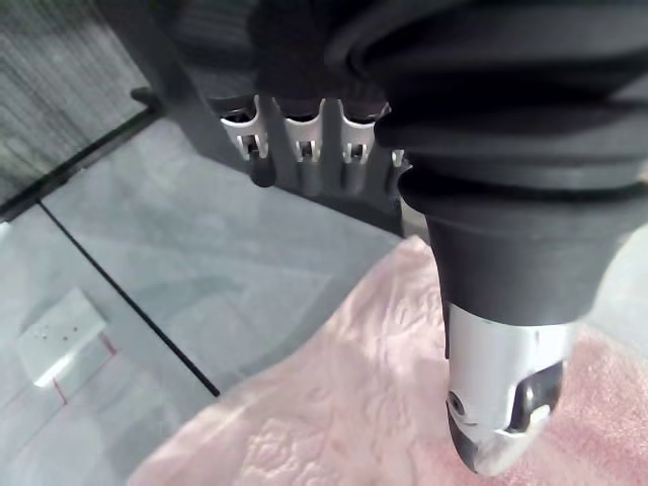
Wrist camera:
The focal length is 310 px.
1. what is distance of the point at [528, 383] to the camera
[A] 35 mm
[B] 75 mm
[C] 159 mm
B
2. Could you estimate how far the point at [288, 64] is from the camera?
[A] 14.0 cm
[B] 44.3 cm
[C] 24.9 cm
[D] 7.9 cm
D
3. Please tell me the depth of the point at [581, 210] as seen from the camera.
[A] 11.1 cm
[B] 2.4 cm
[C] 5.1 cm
C
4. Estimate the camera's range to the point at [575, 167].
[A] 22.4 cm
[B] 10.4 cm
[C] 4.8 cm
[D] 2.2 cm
C
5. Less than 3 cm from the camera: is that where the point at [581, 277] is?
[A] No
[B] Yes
A
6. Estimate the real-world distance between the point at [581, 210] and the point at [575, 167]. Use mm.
8 mm.
